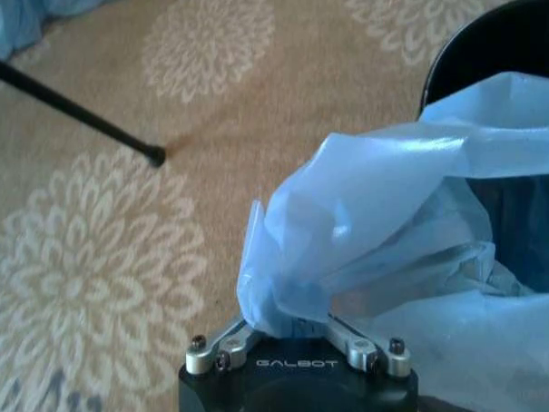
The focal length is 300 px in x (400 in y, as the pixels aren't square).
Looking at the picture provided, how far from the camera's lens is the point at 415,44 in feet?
1.956

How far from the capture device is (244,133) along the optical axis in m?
0.565

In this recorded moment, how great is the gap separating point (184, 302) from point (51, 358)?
8.09 inches

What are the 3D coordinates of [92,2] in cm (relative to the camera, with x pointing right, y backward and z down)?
(-51.3, -82.3, -42.9)

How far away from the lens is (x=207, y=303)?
0.437 metres

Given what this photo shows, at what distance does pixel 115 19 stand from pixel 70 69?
0.524 ft

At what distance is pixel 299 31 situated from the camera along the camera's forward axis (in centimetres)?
66.4

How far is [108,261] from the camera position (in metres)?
0.488

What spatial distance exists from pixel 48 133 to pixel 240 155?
0.448 m

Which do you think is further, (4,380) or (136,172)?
(136,172)

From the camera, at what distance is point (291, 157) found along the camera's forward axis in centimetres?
52.8

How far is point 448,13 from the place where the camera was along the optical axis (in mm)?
617

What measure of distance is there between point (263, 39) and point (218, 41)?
11.0 centimetres

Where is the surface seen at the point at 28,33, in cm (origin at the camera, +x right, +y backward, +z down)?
(-65.6, -78.1, -34.6)

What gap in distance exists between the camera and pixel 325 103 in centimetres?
56.7

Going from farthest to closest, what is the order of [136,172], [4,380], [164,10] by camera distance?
[164,10] → [136,172] → [4,380]

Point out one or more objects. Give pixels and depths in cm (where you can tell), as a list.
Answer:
- bag (377, 220)
- bin (500, 41): 23.4 cm

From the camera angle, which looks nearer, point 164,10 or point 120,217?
point 120,217
